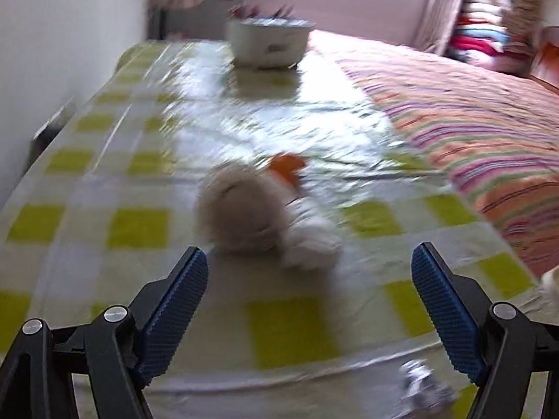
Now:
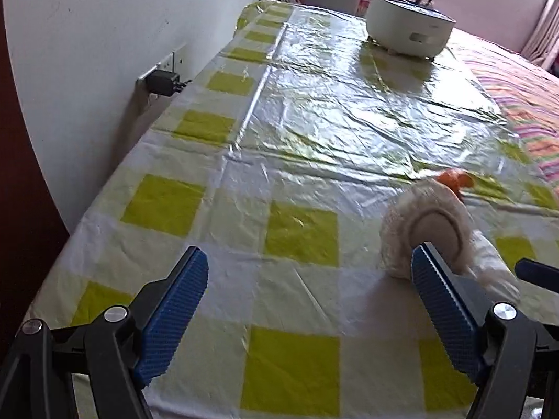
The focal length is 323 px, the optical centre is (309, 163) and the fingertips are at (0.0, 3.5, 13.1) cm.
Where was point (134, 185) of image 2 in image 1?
[15, 215]
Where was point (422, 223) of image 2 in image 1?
[224, 200]
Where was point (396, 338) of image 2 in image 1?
[223, 303]
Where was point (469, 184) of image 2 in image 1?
[305, 164]
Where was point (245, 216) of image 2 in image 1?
[93, 223]
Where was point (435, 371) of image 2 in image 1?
[267, 331]
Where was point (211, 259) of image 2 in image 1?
[66, 258]
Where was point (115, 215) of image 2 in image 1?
[2, 238]
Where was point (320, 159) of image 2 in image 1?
[164, 169]
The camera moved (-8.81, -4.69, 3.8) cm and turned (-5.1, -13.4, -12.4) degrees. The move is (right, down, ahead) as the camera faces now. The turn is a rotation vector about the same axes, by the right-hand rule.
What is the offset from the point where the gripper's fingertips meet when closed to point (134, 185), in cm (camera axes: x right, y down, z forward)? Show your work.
Match in image 1: (15, 215)
Lens distortion: too large to triangulate
Depth ≈ 23.7 cm
Right of the camera ≈ -14.4 cm
Down from the camera ≈ 1.9 cm
From the fingertips = (right, down, depth) - fingertips = (-14.4, 1.9, 23.7) - (0.0, 3.5, 13.1) = (-14.4, -1.6, 10.6) cm
Would the fingertips close on that exact spot? no
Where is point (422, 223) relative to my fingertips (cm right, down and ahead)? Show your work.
Match in image 1: (224, 200)
Lens distortion: too large to triangulate
Depth ≈ 21.9 cm
Right of the camera ≈ 8.1 cm
Down from the camera ≈ 4.3 cm
From the fingertips = (right, down, depth) - fingertips = (8.1, 4.3, 21.9) - (0.0, 3.5, 13.1) = (8.1, 0.8, 8.8) cm
Would the fingertips close on that exact spot? no
